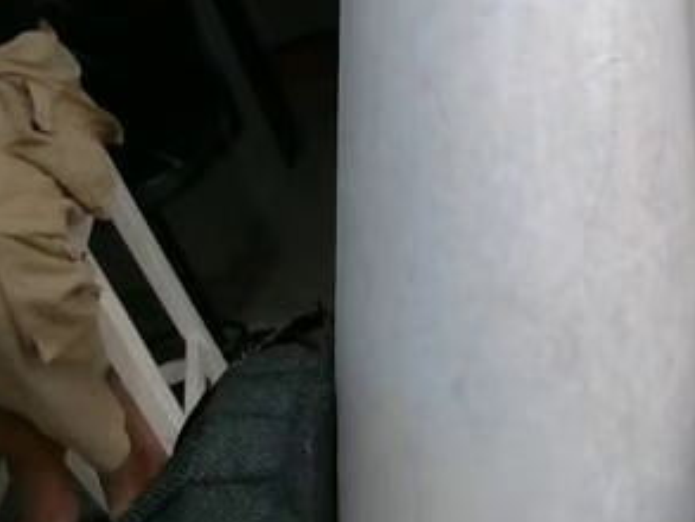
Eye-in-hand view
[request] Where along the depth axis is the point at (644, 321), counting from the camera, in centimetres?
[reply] 7.5 centimetres
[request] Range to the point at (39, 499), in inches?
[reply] 51.3 inches
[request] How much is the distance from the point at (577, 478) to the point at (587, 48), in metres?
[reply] 0.034 metres
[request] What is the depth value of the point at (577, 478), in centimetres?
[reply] 7.2 centimetres
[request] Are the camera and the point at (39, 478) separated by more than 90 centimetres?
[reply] yes
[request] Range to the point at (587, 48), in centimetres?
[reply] 7.6 centimetres
